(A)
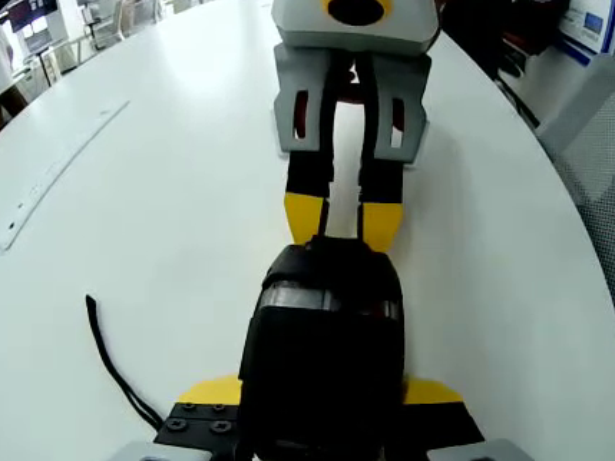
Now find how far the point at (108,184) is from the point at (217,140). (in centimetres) 12.6
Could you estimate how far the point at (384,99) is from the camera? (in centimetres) 14.9
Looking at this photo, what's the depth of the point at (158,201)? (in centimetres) 23.9
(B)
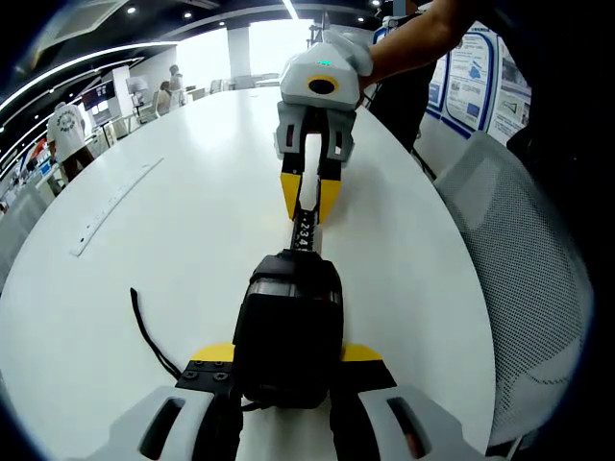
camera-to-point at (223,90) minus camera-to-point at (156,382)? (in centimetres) 346.7
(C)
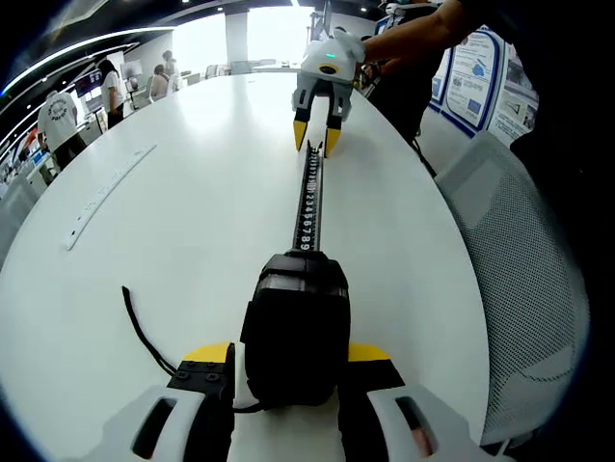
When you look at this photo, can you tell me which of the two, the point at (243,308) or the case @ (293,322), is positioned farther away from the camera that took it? point at (243,308)
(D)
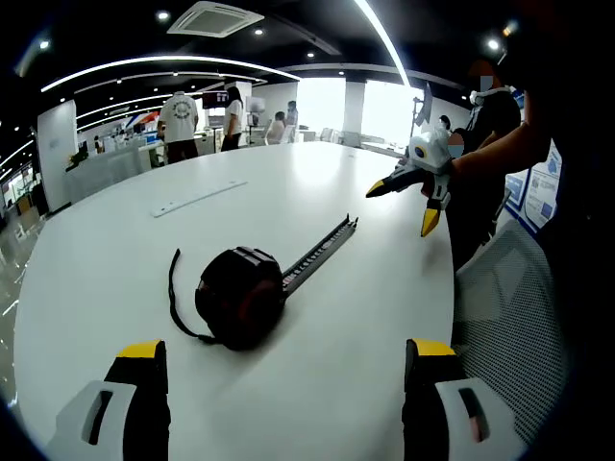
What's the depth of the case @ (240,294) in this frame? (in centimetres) 14.3
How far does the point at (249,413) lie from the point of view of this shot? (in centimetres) 12.2
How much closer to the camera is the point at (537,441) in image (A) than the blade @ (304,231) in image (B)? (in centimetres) 10.5
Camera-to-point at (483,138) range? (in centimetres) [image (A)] 27.9
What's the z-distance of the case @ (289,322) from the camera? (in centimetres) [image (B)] 7.7
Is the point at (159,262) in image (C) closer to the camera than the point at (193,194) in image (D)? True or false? True
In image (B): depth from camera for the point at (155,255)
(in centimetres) 19.7
